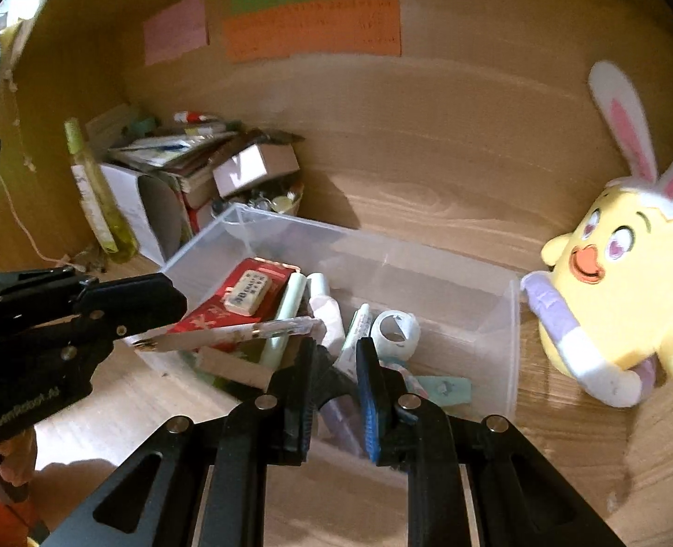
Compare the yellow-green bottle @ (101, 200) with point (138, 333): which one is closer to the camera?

point (138, 333)

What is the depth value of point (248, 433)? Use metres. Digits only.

0.065

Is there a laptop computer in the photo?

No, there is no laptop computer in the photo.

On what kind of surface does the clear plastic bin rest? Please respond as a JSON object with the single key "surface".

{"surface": "light wood-grain surface"}

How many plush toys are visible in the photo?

There is one plush toy visible.

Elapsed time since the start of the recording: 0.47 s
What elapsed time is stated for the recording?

0.47 s

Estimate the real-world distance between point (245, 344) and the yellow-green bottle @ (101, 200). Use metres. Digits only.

0.285

